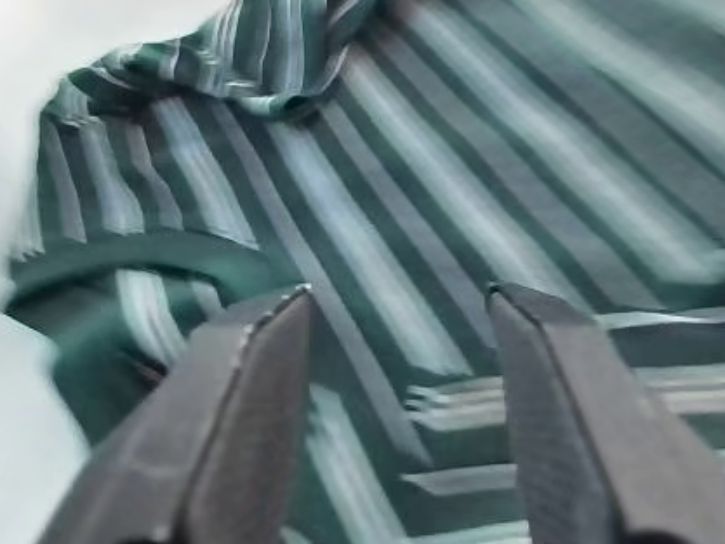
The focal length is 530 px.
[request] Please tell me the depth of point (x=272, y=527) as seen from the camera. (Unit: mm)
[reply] 71 mm
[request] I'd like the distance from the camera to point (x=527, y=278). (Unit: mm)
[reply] 162 mm
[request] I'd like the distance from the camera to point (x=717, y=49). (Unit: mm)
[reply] 175 mm
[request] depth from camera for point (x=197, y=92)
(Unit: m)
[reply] 0.248 m
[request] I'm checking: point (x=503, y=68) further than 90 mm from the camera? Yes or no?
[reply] yes
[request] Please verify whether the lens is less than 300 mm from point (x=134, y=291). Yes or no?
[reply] yes
